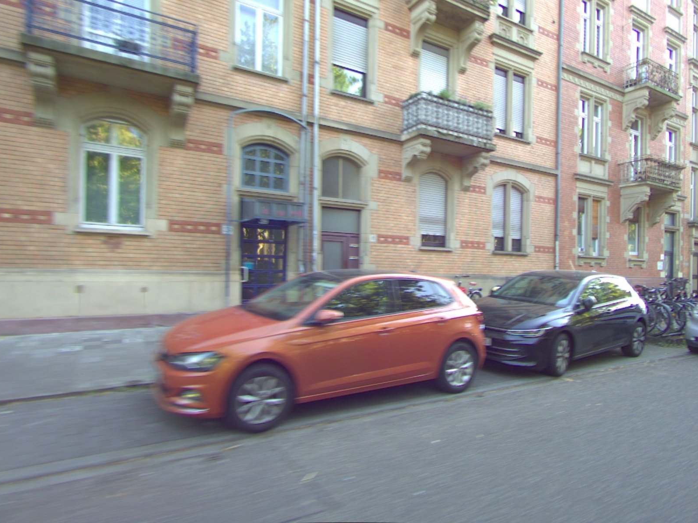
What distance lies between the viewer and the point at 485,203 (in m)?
13.4

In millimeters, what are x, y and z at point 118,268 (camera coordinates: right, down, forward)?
(-4441, 134, 8310)

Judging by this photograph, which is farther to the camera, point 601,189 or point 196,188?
point 601,189

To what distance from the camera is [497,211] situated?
1401cm

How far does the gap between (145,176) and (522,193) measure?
37.9 ft

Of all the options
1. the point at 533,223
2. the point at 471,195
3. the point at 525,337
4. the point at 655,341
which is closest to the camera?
the point at 525,337

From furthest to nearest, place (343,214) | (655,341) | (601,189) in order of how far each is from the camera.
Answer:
(601,189) > (343,214) > (655,341)

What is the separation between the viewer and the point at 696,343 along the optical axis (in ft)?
25.5

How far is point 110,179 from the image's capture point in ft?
28.0

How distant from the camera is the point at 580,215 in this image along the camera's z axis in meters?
16.4

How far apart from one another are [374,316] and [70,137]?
688 centimetres

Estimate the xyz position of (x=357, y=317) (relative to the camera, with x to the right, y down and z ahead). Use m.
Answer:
(0.09, 0.56, 4.54)

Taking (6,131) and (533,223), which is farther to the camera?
(533,223)

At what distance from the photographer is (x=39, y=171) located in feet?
25.2

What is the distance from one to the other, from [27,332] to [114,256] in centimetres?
186

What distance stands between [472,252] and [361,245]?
13.1 feet

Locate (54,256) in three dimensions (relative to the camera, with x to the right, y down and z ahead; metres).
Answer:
(-5.30, -0.07, 7.80)

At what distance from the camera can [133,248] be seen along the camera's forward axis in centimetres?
847

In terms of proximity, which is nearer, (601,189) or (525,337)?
(525,337)

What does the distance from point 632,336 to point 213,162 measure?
8942 millimetres

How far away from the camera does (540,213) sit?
14819 millimetres

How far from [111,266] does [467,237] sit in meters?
9.47

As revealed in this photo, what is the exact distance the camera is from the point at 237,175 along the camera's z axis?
9629 mm
